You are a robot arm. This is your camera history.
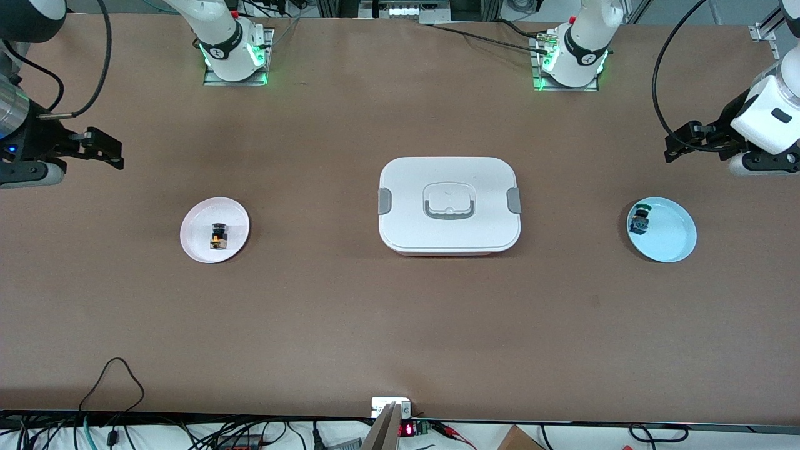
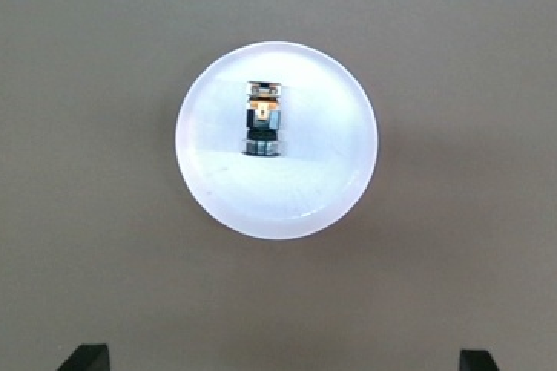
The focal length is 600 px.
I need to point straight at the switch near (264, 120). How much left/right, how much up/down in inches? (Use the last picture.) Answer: left 1.7, then up 1.6
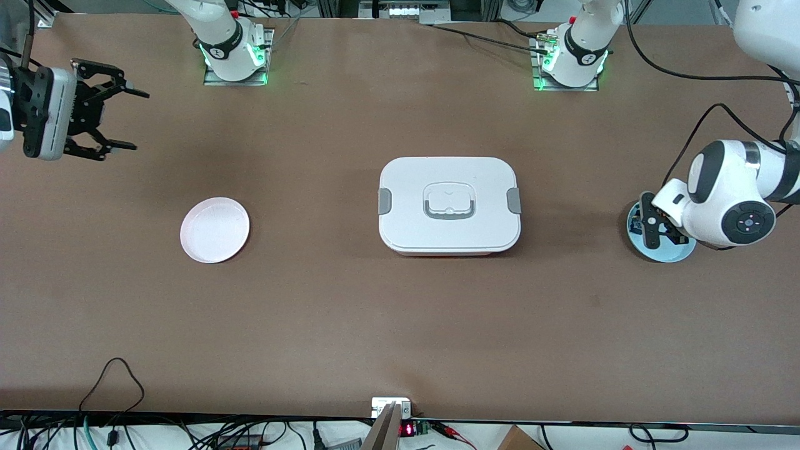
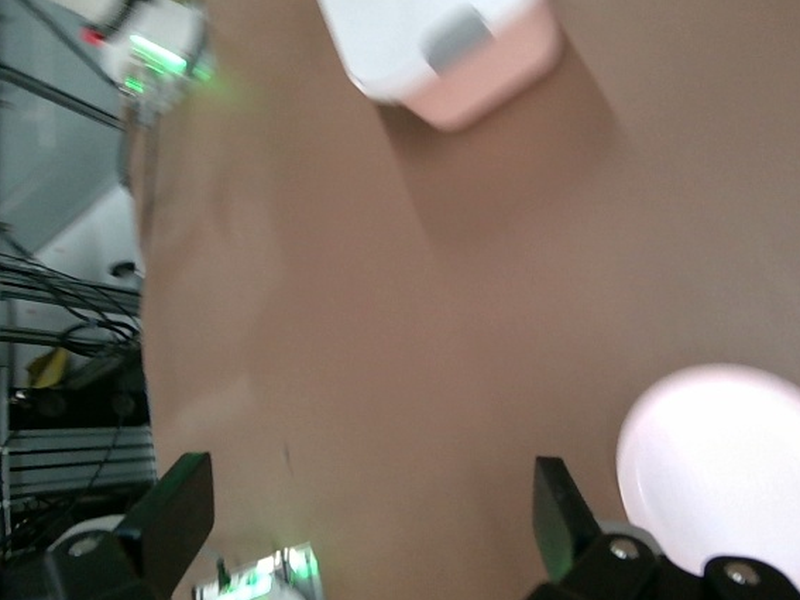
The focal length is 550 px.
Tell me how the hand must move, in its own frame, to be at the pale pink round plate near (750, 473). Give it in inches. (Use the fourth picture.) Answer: right 11.8, then down 5.8, then forward 11.0
